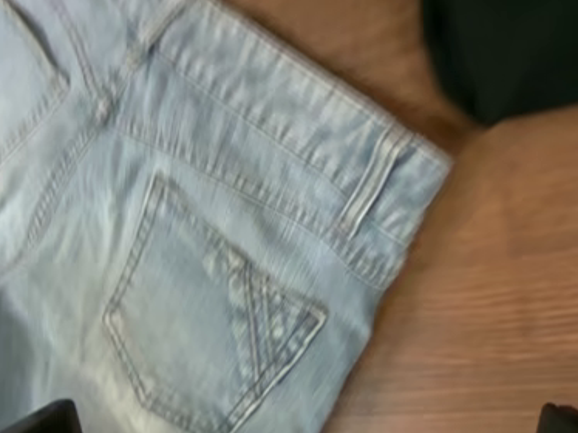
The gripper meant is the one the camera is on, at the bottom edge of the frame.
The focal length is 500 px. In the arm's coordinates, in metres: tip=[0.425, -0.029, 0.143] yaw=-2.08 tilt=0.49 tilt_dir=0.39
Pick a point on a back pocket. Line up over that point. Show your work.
Back pocket: pixel (186, 276)
Going straight down, the gripper lands at: (448, 276)
Gap right in the image ≈ -0.154 m
Gap up in the image ≈ -0.013 m
Image right, in the arm's axes = (cos(yaw), sin(yaw)) = (cos(-2.08), sin(-2.08)) = (-0.487, -0.873)
Image up, in the arm's axes = (-sin(yaw), cos(yaw)) = (0.873, -0.487)
Move = gap right × image right + gap up × image up = -0.154 × (-0.487, -0.873) + (-0.013) × (0.873, -0.487) = (0.064, 0.141) m
Target = tip + move = (0.425, -0.029) + (0.064, 0.141) = (0.489, 0.112) m
Length of the move = √(0.064² + 0.141²) = 0.155 m
Lined up to begin with (within 0.02 m)? 0.155 ≥ 0.02, so no
